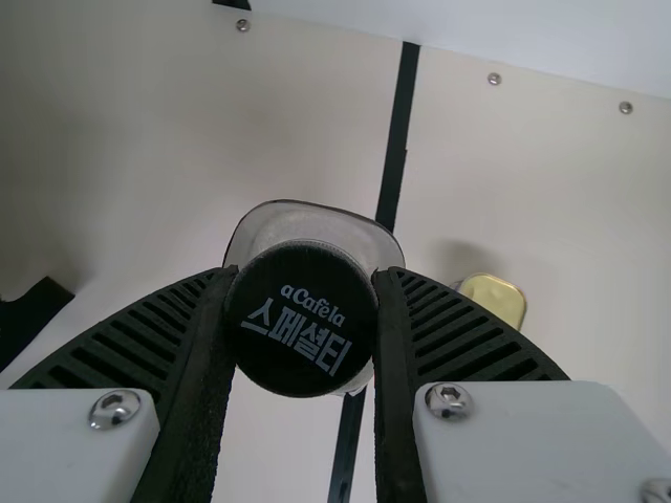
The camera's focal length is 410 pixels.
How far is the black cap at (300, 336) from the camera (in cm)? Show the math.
Physical size ≈ 3.8 cm
Edge pixels: (300, 241), (300, 396)
Size in pixels = 396 - 241 = 155 px
Distance from the camera = focal length * physical size / size in pixels = 410 * 3.8 / 155 = 10.1 cm
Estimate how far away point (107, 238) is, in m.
0.36
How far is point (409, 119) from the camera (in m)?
0.40
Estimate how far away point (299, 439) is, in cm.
34.3
